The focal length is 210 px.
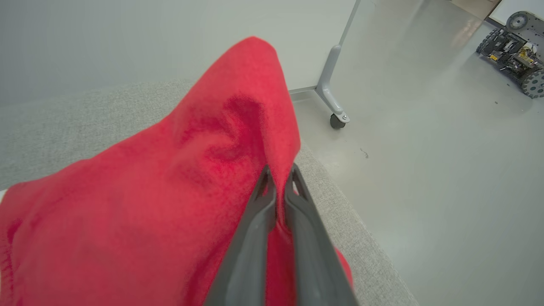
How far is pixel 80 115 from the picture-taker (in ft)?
0.71

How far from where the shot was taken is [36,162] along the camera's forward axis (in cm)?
18.3

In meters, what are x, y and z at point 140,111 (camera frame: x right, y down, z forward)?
(-0.151, -0.047, 0.239)

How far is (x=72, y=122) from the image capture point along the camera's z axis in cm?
21.0

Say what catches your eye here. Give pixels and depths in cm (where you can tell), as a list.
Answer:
- small wheeled machine (516, 46)
- caster (337, 122)
- garment (161, 204)
- grey fabric-covered bench (85, 119): 21.6 cm
- pale floor (425, 191)

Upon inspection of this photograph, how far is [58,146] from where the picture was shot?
19.4 centimetres

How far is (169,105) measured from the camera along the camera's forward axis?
0.833ft

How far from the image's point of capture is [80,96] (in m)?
0.23

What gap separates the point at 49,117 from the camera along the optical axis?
0.21 meters

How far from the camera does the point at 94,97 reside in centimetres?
23.5
